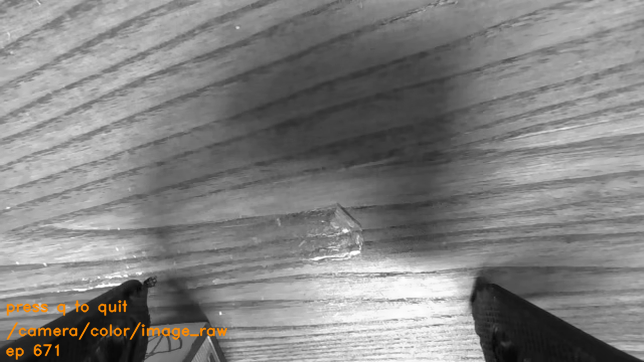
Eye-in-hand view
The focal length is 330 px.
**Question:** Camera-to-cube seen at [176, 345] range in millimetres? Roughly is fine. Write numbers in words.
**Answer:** One hundred nine millimetres.

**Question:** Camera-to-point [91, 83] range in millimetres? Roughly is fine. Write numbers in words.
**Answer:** Ninety-three millimetres.

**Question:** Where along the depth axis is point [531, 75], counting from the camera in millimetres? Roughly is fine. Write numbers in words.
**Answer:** Seventy-six millimetres.

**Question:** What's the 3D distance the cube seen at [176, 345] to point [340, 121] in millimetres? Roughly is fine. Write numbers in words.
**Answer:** Ninety-two millimetres.

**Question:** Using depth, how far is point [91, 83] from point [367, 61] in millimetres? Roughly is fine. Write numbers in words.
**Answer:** Seventy-nine millimetres.

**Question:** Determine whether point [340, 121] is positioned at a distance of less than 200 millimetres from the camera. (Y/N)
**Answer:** Y.

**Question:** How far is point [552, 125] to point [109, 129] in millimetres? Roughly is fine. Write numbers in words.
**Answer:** One hundred twenty-one millimetres.

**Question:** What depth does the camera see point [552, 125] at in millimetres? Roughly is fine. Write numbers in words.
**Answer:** Seventy-eight millimetres.

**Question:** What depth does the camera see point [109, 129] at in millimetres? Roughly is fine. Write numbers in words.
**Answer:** Ninety-seven millimetres.

